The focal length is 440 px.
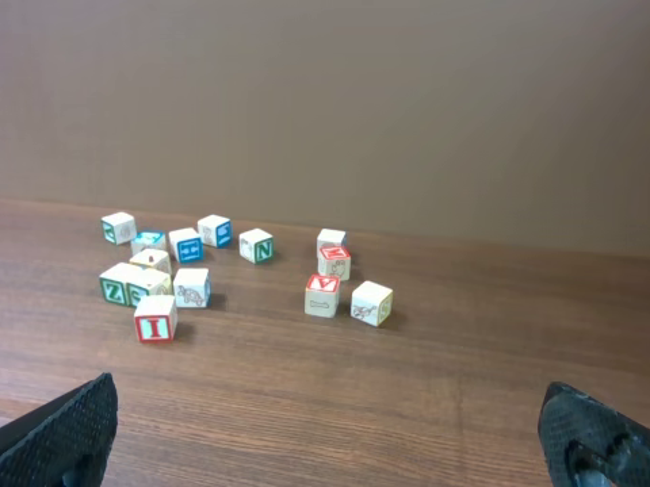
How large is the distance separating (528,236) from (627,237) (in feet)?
0.41

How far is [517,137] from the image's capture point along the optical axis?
21.35 inches

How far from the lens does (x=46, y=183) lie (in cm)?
67.0

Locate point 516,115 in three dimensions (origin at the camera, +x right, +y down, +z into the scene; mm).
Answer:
(234, -156, 532)

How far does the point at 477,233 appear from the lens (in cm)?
60.3

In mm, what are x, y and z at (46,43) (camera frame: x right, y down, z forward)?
(-368, -264, 579)

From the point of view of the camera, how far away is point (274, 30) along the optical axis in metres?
0.53

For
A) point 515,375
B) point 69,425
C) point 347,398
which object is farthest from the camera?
point 515,375

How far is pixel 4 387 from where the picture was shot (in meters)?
0.34

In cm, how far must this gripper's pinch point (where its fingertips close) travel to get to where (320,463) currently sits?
22.3

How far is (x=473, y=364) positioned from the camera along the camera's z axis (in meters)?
0.38

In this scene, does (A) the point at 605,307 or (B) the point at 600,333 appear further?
(A) the point at 605,307

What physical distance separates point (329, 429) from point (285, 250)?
0.925ft

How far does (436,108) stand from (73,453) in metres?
0.54

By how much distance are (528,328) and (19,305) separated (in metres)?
0.51

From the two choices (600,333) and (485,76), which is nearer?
(600,333)

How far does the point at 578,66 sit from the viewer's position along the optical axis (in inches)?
19.68

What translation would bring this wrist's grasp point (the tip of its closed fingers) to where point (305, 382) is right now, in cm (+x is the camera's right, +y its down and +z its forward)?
(-1.6, 7.7, 26.0)

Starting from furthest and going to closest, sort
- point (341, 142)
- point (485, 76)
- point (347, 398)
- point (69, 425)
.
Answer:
1. point (341, 142)
2. point (485, 76)
3. point (347, 398)
4. point (69, 425)

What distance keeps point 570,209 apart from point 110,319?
1.839ft

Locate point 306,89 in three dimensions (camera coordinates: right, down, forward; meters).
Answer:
(-0.023, -0.194, 0.556)

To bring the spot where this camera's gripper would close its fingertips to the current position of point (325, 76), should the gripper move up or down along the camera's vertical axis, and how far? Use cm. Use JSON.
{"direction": "up", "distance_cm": 24.2}

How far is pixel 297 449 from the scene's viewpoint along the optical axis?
296mm

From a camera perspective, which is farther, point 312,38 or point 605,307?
point 312,38

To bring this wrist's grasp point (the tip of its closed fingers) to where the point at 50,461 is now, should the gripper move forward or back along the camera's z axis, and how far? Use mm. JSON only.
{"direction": "back", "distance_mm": 21}

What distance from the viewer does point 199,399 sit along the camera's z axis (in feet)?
1.09

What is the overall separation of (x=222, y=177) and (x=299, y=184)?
11.1 cm
